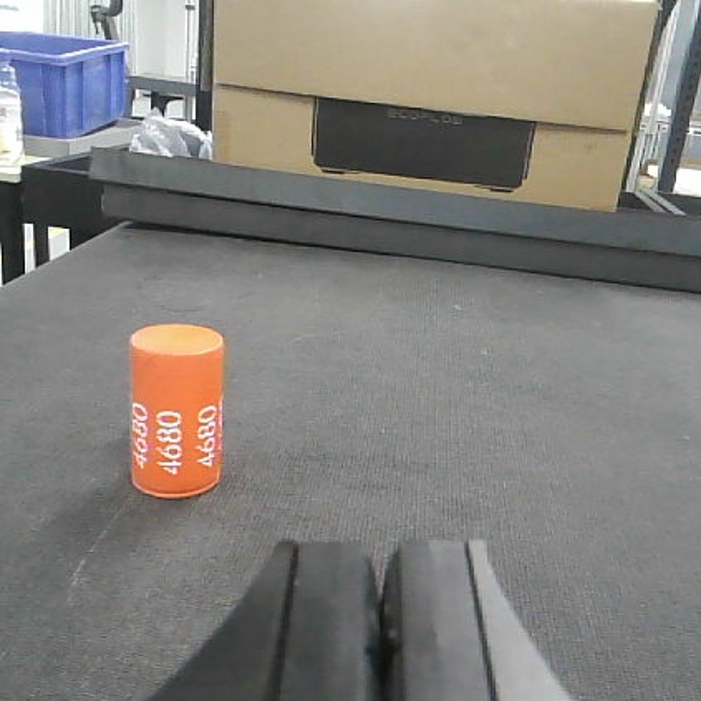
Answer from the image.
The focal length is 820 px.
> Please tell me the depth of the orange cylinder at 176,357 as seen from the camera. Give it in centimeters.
In this image, the depth of the orange cylinder at 176,357 is roughly 38.4 centimeters.
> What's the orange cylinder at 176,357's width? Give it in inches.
The width of the orange cylinder at 176,357 is 1.7 inches.
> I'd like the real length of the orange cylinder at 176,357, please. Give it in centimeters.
A ruler laid along the orange cylinder at 176,357 would read about 8.6 centimeters.
